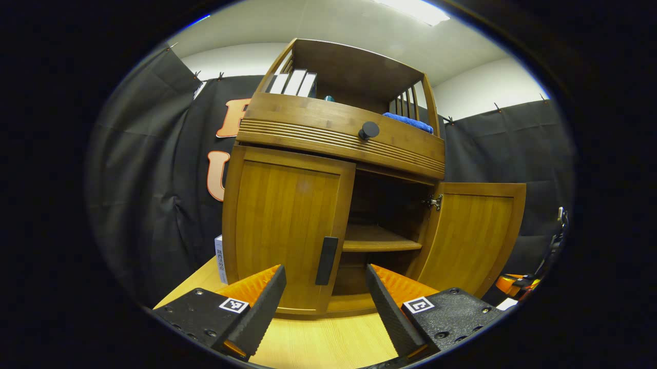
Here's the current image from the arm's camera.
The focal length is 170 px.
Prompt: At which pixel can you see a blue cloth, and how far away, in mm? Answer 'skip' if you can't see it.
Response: column 408, row 122, 411 mm

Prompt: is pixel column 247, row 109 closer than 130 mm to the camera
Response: no

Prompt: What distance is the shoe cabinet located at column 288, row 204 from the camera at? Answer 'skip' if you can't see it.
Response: About 338 mm from the camera.

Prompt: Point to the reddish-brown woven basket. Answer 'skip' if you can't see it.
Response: skip

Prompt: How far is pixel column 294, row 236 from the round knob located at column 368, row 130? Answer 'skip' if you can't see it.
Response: My estimate is 304 mm.

